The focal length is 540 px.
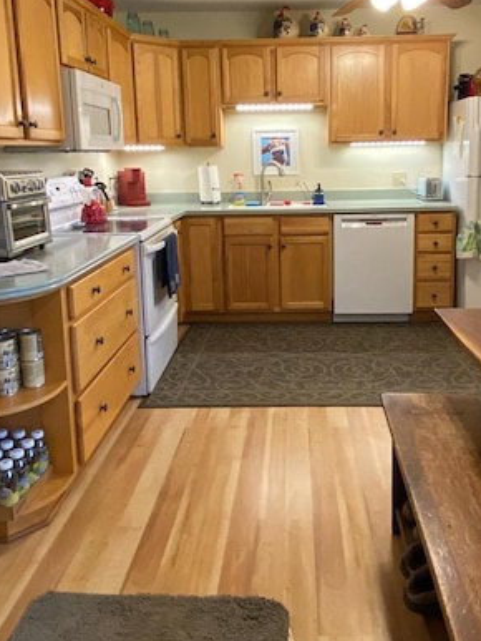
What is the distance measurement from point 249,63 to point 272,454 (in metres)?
2.89

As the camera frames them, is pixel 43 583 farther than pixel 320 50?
No

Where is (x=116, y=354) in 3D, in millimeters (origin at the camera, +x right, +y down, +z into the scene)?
(-574, 129, 2699)

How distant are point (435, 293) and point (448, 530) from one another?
2944 mm

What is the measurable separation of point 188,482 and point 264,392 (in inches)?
33.3

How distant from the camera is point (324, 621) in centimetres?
172

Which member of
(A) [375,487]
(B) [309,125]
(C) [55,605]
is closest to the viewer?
(C) [55,605]

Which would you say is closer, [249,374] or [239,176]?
[249,374]

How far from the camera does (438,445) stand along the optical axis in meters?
1.67

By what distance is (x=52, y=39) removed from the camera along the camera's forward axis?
256 centimetres

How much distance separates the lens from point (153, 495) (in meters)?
2.34

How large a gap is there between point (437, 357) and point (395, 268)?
2.74 feet

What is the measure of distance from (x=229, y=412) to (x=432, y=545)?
67.7 inches

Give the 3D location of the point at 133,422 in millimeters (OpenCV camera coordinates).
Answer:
(-525, 481, 2923)

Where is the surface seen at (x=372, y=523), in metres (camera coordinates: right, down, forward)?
(0.50, 0.72, 2.09)

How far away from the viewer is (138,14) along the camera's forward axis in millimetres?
4020

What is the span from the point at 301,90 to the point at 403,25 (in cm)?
91

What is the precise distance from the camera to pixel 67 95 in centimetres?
276

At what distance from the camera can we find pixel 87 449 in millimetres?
2385

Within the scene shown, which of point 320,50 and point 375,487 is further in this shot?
point 320,50

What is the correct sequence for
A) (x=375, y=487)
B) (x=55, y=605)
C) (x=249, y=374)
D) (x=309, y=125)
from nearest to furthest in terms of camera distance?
1. (x=55, y=605)
2. (x=375, y=487)
3. (x=249, y=374)
4. (x=309, y=125)

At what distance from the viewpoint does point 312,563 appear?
1937mm

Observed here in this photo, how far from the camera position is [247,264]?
13.6 feet
